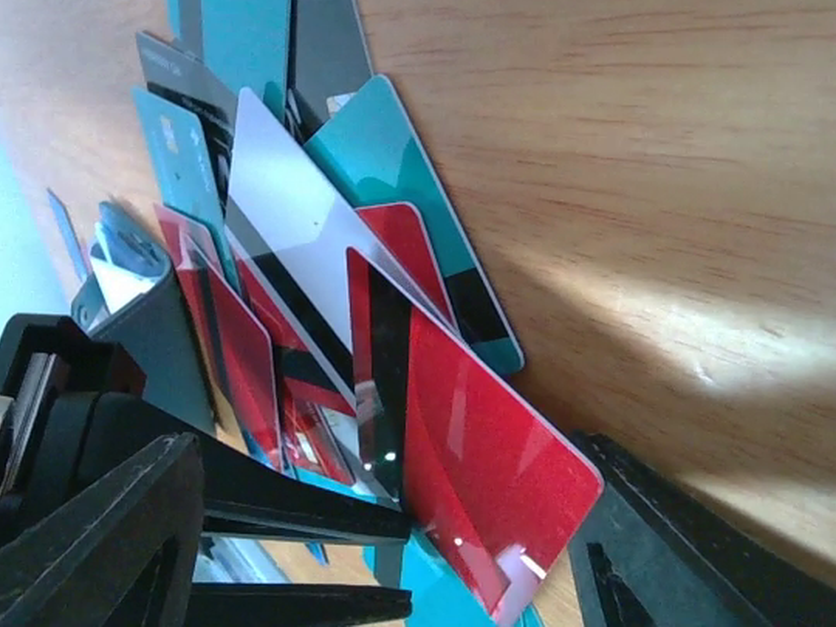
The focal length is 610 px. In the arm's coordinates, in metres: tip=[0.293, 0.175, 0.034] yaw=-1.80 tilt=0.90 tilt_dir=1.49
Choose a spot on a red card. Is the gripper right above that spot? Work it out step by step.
Red card: at (499, 488)
Spot straight below the gripper: (474, 406)
Gap right in the picture ~ 0.007 m
Gap up in the picture ~ -0.015 m
Picture right, in the arm's axes = (cos(yaw), sin(yaw)) = (cos(-1.80), sin(-1.80)) = (-0.227, -0.974)
Picture up, in the arm's axes = (-sin(yaw), cos(yaw)) = (0.974, -0.227)
Move = gap right * picture right + gap up * picture up = 0.007 * (-0.227, -0.974) + (-0.015) * (0.974, -0.227) = (-0.016, -0.003) m
Goal = tip + move = (0.293, 0.175) + (-0.016, -0.003) = (0.277, 0.172) m
Distance to move = sqrt((-0.016)**2 + (-0.003)**2) = 0.016 m
Lined up (within 0.02 m)? 0.016 < 0.02, so yes
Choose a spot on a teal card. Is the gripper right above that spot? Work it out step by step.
Teal card: at (369, 150)
Spot straight below the gripper: (474, 406)
Gap right in the picture ~ -0.032 m
Gap up in the picture ~ 0.037 m
Picture right, in the arm's axes = (cos(yaw), sin(yaw)) = (cos(-1.80), sin(-1.80)) = (-0.227, -0.974)
Picture up, in the arm's axes = (-sin(yaw), cos(yaw)) = (0.974, -0.227)
Move = gap right * picture right + gap up * picture up = -0.032 * (-0.227, -0.974) + 0.037 * (0.974, -0.227) = (0.043, 0.023) m
Goal = tip + move = (0.293, 0.175) + (0.043, 0.023) = (0.336, 0.198) m
Distance to move = sqrt(0.043**2 + 0.023**2) = 0.049 m
Lined up (within 0.02 m)? 0.049 >= 0.02, so no
